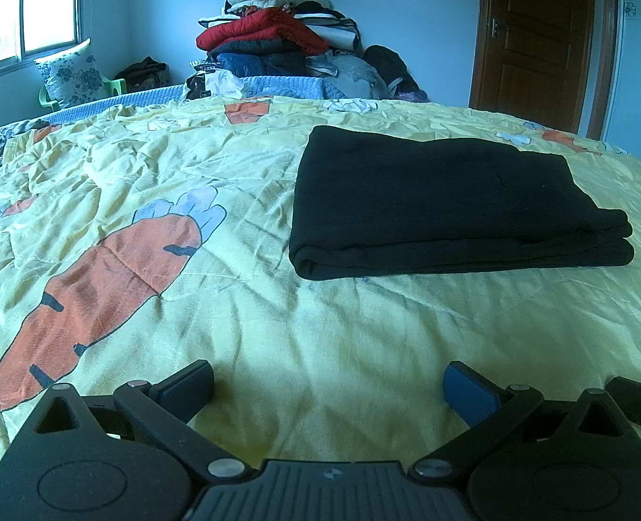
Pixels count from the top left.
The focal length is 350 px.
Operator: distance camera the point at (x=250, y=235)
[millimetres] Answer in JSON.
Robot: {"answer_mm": 226}
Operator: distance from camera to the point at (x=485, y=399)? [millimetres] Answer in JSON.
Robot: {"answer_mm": 97}
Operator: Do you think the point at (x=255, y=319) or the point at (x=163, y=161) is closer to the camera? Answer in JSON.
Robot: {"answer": "point at (x=255, y=319)"}
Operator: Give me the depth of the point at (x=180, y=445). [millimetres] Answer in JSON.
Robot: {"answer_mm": 64}
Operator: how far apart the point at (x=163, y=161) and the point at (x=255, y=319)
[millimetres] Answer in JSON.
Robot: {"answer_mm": 283}
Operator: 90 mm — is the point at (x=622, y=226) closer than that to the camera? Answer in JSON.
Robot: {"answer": false}
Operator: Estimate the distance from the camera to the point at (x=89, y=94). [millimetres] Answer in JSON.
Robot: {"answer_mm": 1615}
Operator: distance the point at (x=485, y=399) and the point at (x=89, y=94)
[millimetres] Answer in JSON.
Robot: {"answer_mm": 2361}
